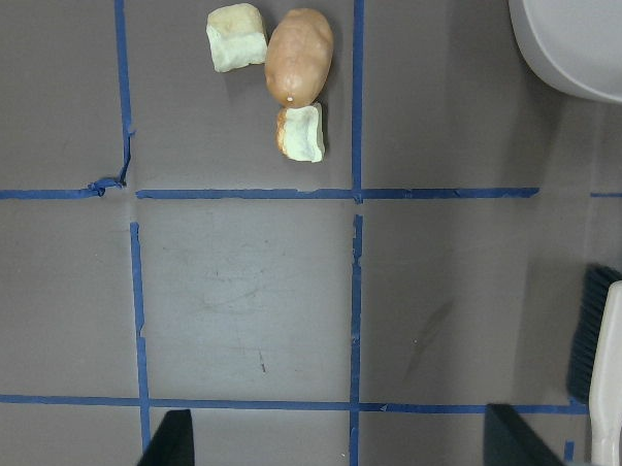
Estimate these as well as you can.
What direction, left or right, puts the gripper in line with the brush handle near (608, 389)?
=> Right
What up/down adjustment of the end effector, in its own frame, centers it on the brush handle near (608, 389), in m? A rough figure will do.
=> Down by 0.11 m
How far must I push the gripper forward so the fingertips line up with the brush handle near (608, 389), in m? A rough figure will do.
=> 0.29 m
